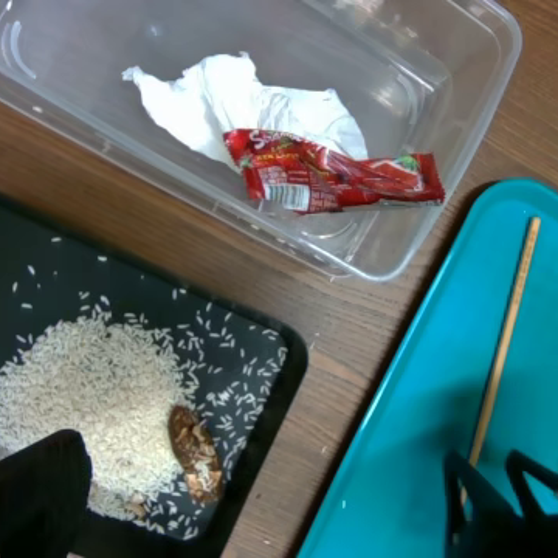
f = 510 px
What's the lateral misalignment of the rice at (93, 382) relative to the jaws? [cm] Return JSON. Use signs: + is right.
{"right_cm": -16.5}
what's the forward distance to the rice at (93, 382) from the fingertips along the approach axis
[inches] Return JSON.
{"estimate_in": 8.2}
